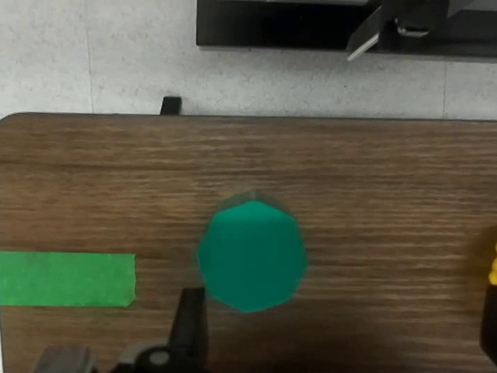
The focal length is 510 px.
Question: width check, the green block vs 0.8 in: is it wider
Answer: Yes.

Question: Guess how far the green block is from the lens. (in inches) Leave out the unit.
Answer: 6.8

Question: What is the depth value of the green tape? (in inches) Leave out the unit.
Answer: 8.8

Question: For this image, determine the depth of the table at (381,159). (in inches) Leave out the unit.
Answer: 8.4

